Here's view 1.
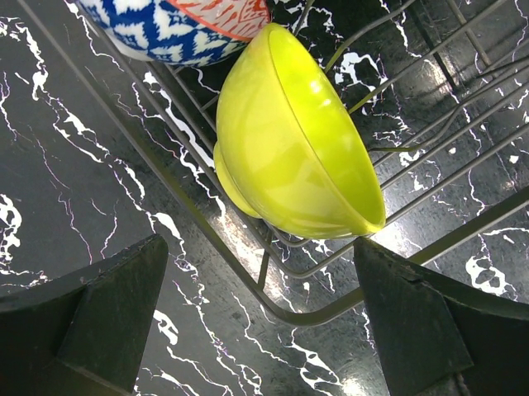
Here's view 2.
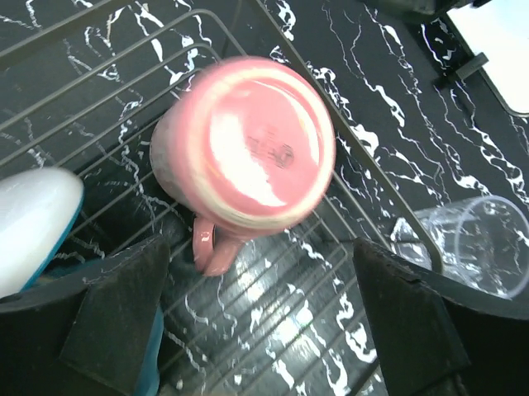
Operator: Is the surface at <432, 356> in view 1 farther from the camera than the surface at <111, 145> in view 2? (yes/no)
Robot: No
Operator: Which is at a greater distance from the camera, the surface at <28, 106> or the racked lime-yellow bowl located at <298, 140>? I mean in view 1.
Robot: surface at <28, 106>
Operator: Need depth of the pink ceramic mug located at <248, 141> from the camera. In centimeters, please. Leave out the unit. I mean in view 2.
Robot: 14.6
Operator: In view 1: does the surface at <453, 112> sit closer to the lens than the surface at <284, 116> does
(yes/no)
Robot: No
